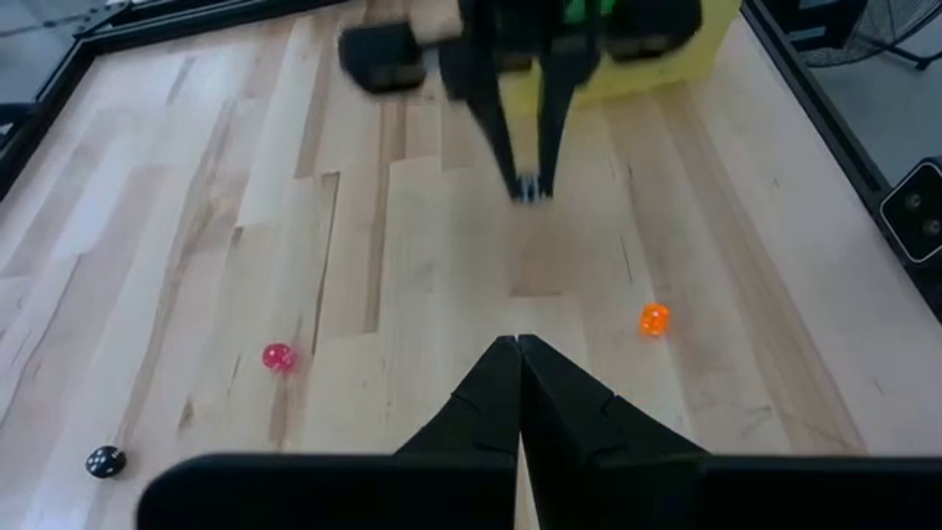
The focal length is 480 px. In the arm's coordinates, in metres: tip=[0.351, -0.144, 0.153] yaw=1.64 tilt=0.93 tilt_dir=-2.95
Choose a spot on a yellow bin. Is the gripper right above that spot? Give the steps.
Yellow bin: at (623, 80)
Spot straight below the gripper: (547, 478)
Offset right in the picture ≈ 0.083 m
Offset up in the picture ≈ 0.288 m
Picture right, in the arm's axes = (cos(yaw), sin(yaw)) = (cos(1.64), sin(1.64)) = (-0.069, 0.998)
Picture up, in the arm's axes = (-sin(yaw), cos(yaw)) = (-0.998, -0.069)
Move = offset right × picture right + offset up × picture up = 0.083 × (-0.069, 0.998) + 0.288 × (-0.998, -0.069) = (-0.293, 0.063) m
Goal = tip + move = (0.351, -0.144) + (-0.293, 0.063) = (0.058, -0.081) m
Distance to move = √((-0.293)² + 0.063²) = 0.300 m
Lined up (within 0.02 m)? 0.300 ≥ 0.02, so no
